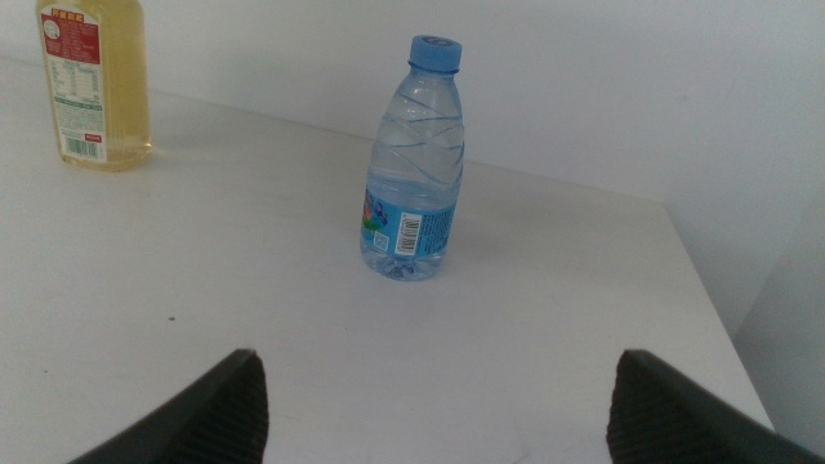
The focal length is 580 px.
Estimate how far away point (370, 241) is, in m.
0.414
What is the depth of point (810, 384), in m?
0.558
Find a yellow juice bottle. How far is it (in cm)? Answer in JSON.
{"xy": [93, 43], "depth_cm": 42.5}
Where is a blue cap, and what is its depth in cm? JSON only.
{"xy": [433, 50], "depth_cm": 35.0}
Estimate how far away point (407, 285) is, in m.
0.418
